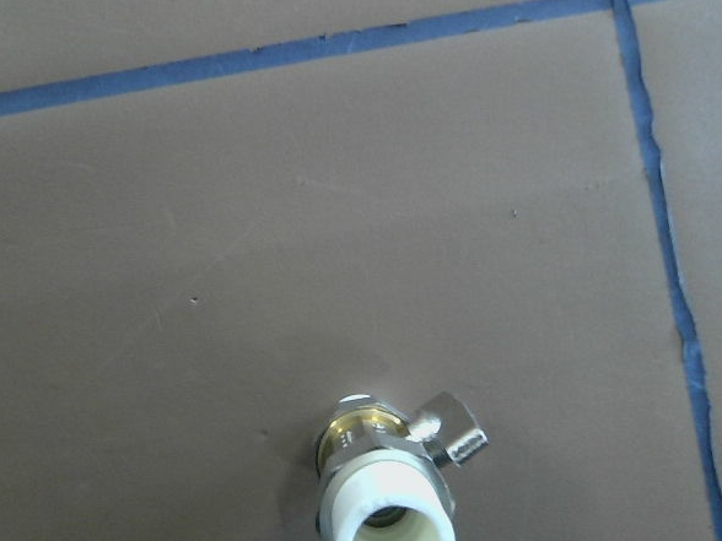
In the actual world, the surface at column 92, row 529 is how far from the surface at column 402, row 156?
8.2 inches
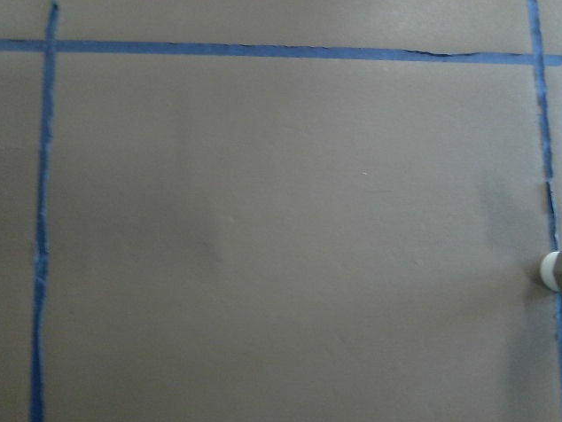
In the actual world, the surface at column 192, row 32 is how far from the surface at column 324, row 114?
4.9 inches
